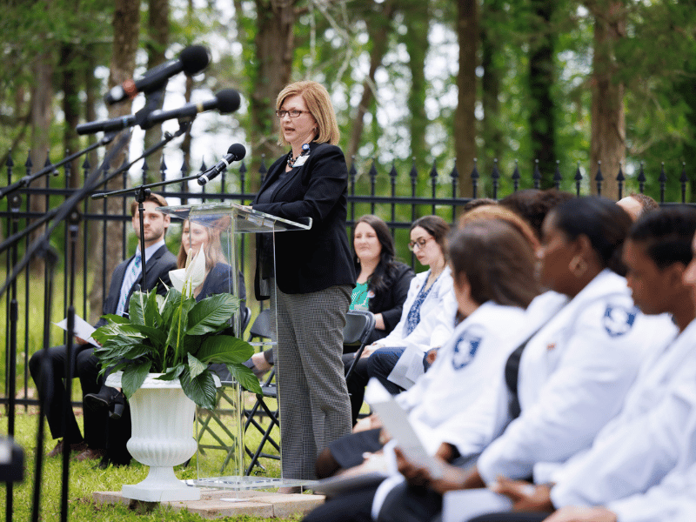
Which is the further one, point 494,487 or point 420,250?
point 420,250

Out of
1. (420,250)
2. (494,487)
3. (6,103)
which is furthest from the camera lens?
(6,103)

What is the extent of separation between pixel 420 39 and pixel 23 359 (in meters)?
17.8

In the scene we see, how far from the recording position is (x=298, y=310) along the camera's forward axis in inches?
312

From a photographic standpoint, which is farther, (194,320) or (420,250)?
(420,250)

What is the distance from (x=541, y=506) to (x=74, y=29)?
77.1ft

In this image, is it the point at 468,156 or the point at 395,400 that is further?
the point at 468,156

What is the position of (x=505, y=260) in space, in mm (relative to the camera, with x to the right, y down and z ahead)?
(428, -1, 4309)

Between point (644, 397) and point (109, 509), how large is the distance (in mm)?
5035

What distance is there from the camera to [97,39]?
2683 centimetres

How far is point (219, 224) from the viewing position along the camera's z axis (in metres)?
7.79

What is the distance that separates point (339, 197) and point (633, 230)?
171 inches

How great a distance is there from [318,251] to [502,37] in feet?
50.9

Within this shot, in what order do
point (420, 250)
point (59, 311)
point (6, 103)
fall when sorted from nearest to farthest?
point (420, 250), point (59, 311), point (6, 103)

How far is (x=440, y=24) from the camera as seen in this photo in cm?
3519

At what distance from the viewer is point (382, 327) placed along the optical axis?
11.6 m

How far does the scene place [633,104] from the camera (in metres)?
21.2

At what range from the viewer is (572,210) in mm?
4086

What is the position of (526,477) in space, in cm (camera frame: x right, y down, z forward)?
(44, 54, 394)

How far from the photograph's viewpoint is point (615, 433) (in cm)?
351

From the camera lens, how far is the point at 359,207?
33.6 m

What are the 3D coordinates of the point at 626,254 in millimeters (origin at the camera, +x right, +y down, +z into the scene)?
(656, -15, 3742)

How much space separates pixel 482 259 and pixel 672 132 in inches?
765
